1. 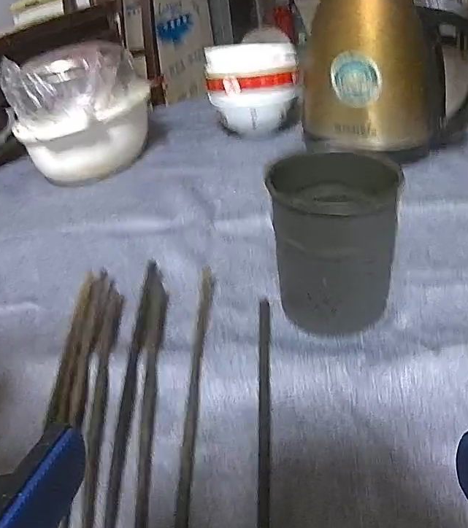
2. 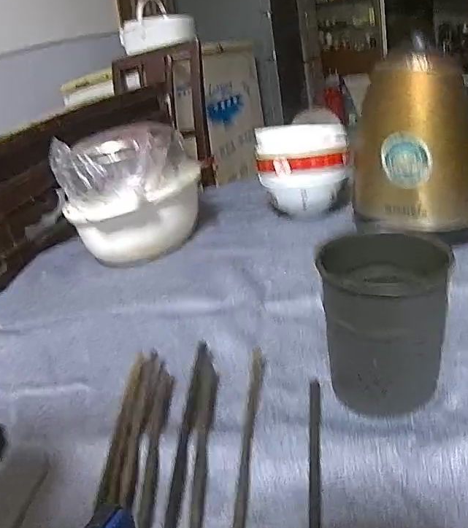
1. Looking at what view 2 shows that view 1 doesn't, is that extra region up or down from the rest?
up
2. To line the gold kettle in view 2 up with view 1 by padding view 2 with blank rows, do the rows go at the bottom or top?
bottom
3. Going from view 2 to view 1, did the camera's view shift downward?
yes
